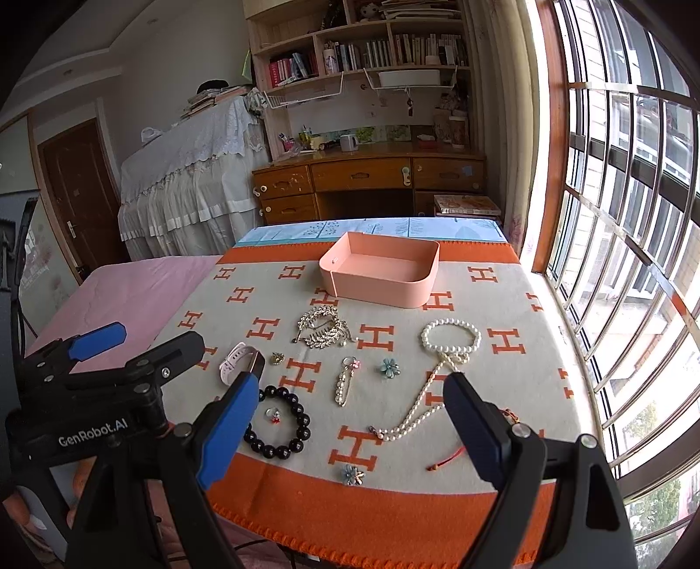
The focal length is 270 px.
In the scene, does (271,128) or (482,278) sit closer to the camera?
(482,278)

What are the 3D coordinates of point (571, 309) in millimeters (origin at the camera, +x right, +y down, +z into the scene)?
(781, 28, 708)

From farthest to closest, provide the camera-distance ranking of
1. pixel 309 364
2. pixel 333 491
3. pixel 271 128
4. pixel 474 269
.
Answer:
pixel 271 128 > pixel 474 269 > pixel 309 364 > pixel 333 491

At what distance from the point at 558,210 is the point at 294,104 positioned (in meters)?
1.46

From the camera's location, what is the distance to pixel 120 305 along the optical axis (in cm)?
78.6

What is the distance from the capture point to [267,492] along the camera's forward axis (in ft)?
0.67

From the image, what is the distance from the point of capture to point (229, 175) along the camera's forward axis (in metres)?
1.26

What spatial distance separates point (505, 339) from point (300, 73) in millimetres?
1710

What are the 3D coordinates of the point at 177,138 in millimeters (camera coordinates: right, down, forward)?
(-1190, -1120, 1289)

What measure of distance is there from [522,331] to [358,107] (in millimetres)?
1644

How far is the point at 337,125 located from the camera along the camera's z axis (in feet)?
4.77

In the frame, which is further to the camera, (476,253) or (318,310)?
(476,253)

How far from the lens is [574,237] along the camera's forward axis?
666 millimetres

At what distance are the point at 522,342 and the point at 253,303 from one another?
16.64 inches

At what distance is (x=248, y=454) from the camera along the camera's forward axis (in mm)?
238

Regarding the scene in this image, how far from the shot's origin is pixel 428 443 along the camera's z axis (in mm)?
227

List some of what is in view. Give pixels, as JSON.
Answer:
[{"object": "white pearl necklace", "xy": [442, 368]}]

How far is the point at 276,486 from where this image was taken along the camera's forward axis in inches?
8.23
